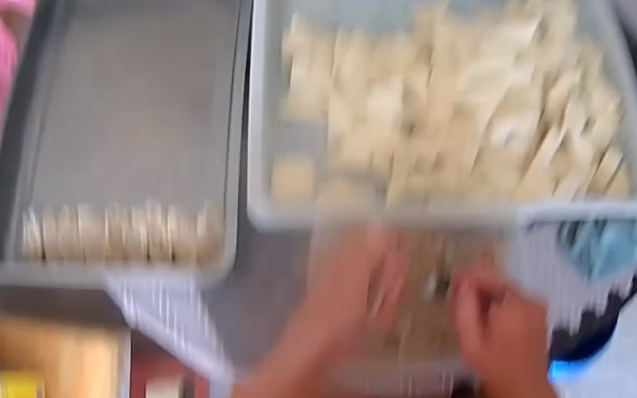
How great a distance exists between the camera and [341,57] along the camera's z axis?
20.91 inches

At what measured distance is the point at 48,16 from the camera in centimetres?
58.9

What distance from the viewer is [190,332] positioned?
495 millimetres

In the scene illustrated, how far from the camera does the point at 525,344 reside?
1.121 feet

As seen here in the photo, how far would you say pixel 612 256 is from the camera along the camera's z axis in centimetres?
47.5

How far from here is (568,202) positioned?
472 mm

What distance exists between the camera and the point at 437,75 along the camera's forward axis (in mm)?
489

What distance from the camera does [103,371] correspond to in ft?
2.016
